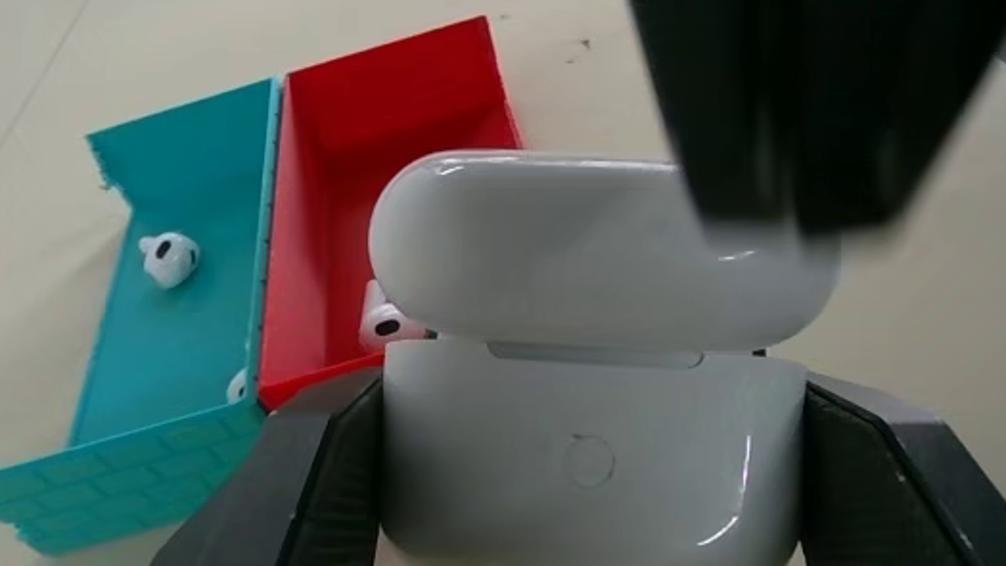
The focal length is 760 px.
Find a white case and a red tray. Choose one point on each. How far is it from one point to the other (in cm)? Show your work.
White case: at (593, 459), depth ≈ 8.4 cm
Red tray: at (334, 171), depth ≈ 32.0 cm
Offset across the image ≈ 12.5 cm
Depth offset = 32.0 - 8.4 = 23.6 cm
Straight-line distance = √(offset across the image² + depth offset²) = √(12.5² + 23.6²) = 26.7 cm
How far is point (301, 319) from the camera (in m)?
0.25
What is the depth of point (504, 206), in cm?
8.2
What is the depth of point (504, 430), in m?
0.09
